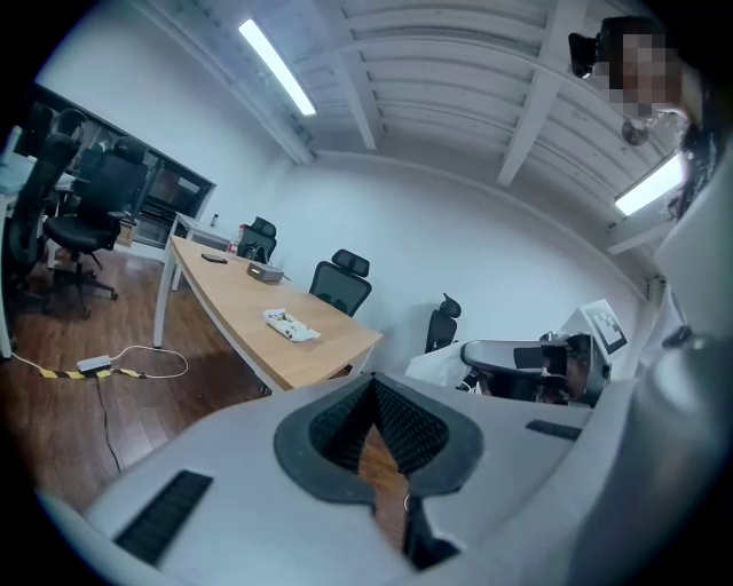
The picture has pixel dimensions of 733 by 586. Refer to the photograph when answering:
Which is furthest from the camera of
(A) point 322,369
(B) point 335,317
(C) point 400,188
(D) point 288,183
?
(D) point 288,183

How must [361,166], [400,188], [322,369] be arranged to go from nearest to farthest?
[322,369] → [400,188] → [361,166]

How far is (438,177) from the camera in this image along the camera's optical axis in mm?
1845

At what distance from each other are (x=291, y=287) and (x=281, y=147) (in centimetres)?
305.9

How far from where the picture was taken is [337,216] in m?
2.182

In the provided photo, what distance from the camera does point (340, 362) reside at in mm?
486

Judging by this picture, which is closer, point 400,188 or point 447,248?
point 447,248

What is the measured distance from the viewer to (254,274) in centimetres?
86.4

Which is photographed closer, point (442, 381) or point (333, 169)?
point (442, 381)

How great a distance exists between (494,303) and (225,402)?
2.413 metres

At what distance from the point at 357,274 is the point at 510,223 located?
1.817 m

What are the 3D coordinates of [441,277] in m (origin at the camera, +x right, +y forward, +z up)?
(0.775, 1.763, 0.147)

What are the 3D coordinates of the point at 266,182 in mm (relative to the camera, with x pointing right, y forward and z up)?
(-1800, 2480, 1913)

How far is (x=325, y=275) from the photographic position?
5.024 ft

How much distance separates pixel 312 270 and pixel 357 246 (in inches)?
27.04

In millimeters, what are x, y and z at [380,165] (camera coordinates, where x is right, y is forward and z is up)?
(164, 2085, 1749)

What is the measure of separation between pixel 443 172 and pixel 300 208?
204.0cm

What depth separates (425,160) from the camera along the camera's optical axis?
178.7cm

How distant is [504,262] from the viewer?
1.580 m

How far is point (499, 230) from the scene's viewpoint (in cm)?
160.8

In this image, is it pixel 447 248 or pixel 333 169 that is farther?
pixel 333 169

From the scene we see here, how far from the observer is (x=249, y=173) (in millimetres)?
2202

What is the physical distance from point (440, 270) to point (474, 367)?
1777 mm
